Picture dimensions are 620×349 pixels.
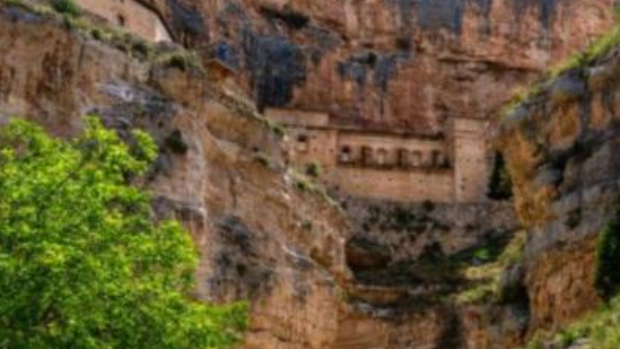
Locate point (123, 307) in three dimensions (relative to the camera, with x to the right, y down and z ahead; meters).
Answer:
(-3.16, 2.26, 15.97)

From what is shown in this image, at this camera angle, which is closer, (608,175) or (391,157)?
(608,175)

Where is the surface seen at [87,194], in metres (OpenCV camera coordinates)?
(-3.71, 0.33, 15.70)

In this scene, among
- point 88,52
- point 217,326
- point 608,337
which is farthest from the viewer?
point 88,52

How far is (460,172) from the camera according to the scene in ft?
256

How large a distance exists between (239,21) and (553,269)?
53.2m

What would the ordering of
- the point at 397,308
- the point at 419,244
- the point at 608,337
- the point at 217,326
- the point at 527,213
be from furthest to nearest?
1. the point at 419,244
2. the point at 397,308
3. the point at 527,213
4. the point at 217,326
5. the point at 608,337

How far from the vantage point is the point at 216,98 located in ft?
147

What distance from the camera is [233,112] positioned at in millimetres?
45740

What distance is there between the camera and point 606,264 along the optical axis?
25.0 meters

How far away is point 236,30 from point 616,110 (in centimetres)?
5269

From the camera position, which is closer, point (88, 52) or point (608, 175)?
point (608, 175)

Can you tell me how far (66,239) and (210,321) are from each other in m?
6.70

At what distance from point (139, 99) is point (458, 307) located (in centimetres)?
2775

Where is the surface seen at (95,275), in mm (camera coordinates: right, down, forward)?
(-3405, 1609, 14913)

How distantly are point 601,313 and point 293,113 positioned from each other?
54.2 metres

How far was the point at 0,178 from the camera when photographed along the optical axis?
15.2 meters

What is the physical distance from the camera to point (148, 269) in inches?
700

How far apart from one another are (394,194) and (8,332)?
64.7 metres

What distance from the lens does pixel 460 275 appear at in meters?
65.5

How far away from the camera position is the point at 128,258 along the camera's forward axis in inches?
644

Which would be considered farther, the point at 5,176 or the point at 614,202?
the point at 614,202

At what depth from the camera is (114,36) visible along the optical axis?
135 ft
